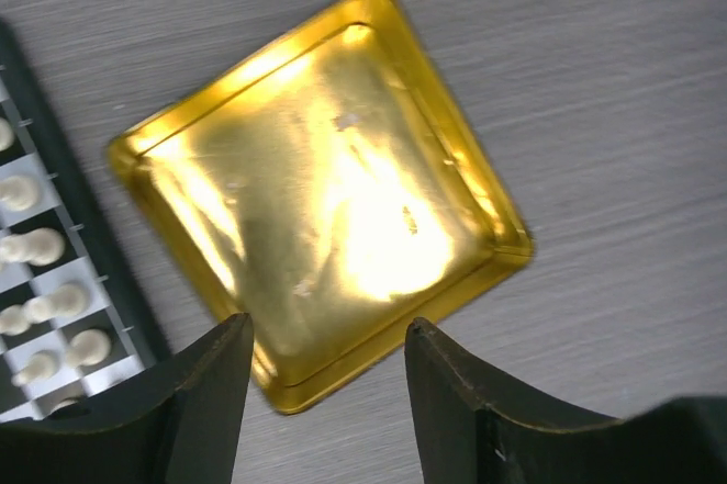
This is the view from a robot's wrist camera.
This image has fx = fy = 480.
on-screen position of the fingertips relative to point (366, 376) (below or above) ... above
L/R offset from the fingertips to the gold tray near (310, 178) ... left 1.1 cm
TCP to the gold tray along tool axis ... 14.7 cm
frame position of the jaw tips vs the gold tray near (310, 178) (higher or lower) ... lower
